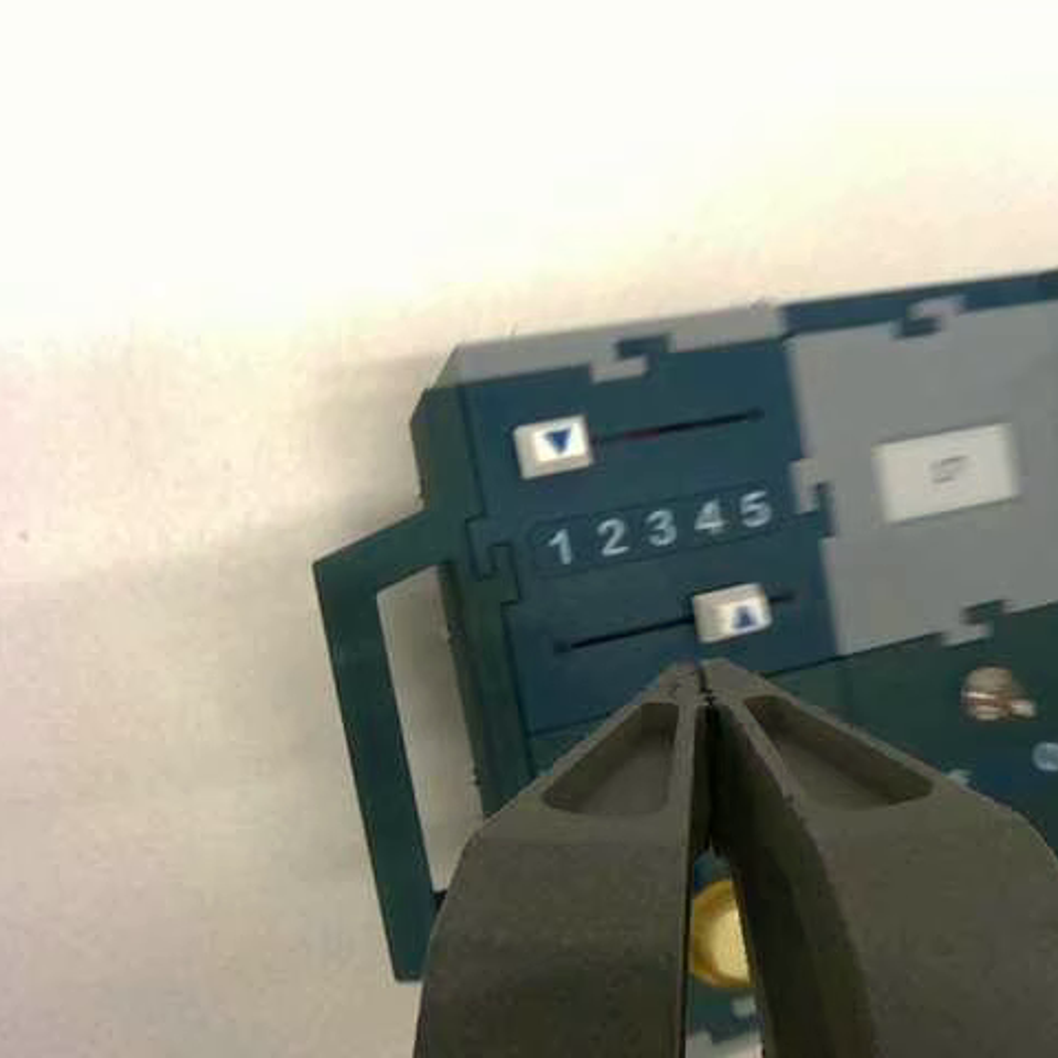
Exceeds 1.4 centimetres in width: the small white label @ (948,472)? Answer: Yes.
Depth of the small white label @ (948,472) from the viewer in centimetres? No need to be exact. Spell it out. Answer: Thirty centimetres.
